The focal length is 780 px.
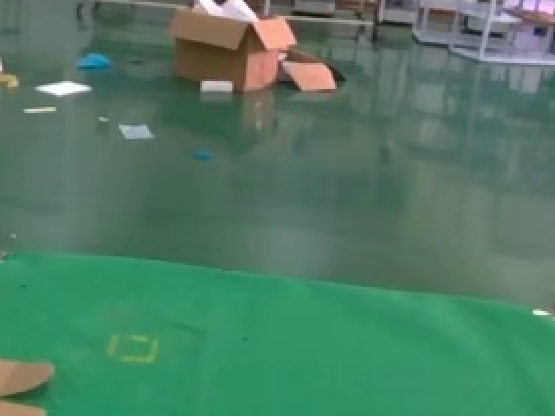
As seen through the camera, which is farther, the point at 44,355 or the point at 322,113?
the point at 322,113

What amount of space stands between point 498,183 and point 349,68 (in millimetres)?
1979

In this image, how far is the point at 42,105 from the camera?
12.925 feet

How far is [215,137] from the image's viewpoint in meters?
3.72

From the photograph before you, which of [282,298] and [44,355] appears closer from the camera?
[44,355]

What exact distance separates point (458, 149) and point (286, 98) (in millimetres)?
1108

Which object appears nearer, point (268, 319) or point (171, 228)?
point (268, 319)

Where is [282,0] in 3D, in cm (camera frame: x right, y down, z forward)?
(3.7, -165.3, 611.8)

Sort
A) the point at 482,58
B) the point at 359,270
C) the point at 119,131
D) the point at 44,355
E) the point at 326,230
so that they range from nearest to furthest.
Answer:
1. the point at 44,355
2. the point at 359,270
3. the point at 326,230
4. the point at 119,131
5. the point at 482,58

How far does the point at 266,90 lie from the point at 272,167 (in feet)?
4.18

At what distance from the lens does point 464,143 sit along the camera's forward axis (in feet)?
12.78

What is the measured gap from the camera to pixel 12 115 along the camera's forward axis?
3.72 m

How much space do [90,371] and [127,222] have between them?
86.96 inches

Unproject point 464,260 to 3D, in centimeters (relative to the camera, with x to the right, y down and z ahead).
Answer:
(63.6, 17.6, 272.2)

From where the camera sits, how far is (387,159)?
3600 millimetres

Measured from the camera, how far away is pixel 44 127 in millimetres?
3619

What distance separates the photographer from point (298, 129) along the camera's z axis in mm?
3919

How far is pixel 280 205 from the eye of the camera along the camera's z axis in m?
3.05

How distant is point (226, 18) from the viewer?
417.0 cm

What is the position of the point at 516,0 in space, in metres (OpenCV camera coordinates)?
(1.735, -1.511, 5.670)

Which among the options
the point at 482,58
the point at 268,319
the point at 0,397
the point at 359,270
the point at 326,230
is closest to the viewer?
the point at 0,397

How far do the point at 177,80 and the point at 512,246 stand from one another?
2508 millimetres

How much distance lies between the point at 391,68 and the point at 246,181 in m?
2.36
